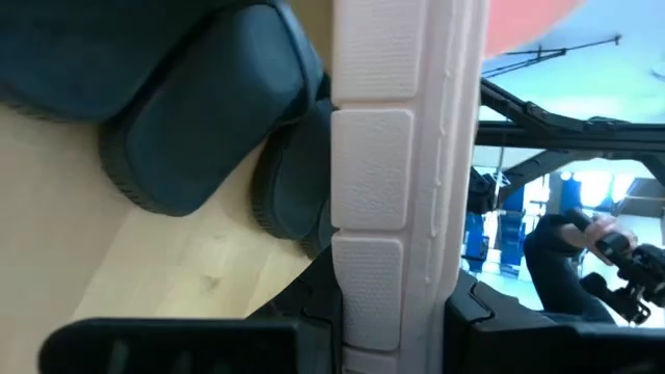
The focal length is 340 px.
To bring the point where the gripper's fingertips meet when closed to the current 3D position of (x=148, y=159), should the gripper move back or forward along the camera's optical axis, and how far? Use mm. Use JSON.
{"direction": "forward", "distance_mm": 70}

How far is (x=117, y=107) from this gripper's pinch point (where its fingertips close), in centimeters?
13.9

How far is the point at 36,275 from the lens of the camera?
16.6cm

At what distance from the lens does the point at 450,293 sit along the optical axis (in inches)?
2.64

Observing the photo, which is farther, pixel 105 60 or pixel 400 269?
pixel 105 60

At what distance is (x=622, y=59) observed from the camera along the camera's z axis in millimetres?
2575

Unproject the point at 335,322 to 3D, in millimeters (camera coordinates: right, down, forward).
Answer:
(0, 25, 63)

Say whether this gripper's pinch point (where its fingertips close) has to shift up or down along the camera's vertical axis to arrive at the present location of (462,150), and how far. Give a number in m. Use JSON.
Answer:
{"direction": "up", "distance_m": 0.027}

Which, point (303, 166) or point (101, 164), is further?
point (303, 166)

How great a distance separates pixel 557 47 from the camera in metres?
2.757

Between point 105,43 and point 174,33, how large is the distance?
0.123 feet

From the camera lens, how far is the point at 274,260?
33.3 cm

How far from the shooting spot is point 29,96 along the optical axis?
0.136 meters

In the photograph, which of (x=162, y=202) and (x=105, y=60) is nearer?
(x=105, y=60)

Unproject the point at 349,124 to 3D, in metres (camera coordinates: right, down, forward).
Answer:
(0.003, -0.014, 0.071)

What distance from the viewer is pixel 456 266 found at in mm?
72

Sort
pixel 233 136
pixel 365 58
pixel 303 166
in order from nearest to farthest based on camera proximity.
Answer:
pixel 365 58 → pixel 233 136 → pixel 303 166

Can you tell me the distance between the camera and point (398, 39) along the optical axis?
0.067 metres

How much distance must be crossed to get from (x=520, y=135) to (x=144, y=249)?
1.533ft

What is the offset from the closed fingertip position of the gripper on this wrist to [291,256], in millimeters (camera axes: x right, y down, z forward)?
(-57, 51, 248)

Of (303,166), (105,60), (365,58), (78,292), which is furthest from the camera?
(303,166)

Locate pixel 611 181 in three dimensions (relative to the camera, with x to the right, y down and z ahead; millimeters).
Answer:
(2846, -92, 3428)

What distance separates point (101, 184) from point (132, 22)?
0.290 feet

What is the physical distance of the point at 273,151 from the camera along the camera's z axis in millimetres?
288

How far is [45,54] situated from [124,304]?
0.146 metres

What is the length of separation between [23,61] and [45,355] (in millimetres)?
146

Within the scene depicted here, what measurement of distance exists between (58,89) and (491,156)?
0.524m
